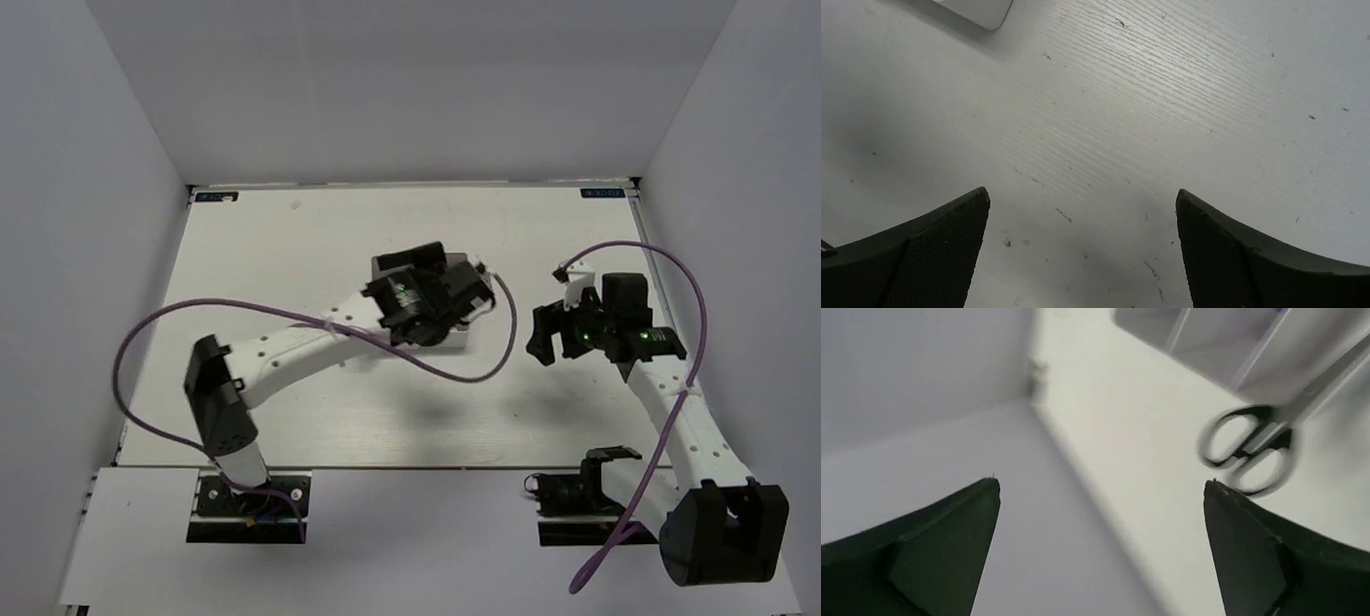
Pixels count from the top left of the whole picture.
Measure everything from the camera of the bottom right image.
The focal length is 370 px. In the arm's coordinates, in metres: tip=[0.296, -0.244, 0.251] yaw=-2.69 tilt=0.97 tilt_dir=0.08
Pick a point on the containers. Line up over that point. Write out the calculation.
Containers: pixel (1213, 312)
Spot straight below the gripper: (1324, 383)
Gap right in the picture ~ -0.076 m
Gap up in the picture ~ 0.035 m
Picture right, in the arm's axes = (cos(yaw), sin(yaw)) = (cos(-2.69), sin(-2.69)) = (-0.900, -0.436)
Picture up, in the arm's axes = (-sin(yaw), cos(yaw)) = (0.436, -0.900)
Move = gap right * picture right + gap up * picture up = -0.076 * (-0.900, -0.436) + 0.035 * (0.436, -0.900) = (0.084, 0.002) m
Goal = tip + move = (0.296, -0.244) + (0.084, 0.002) = (0.380, -0.242) m
Distance to move = sqrt(0.084**2 + 0.002**2) = 0.084 m
Lined up already (within 0.02 m)? 0.084 >= 0.02, so no
